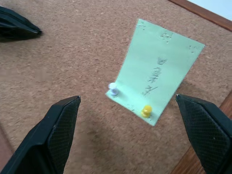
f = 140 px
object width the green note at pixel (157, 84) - 54 millimetres
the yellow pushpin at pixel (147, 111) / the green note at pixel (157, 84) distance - 26 millimetres
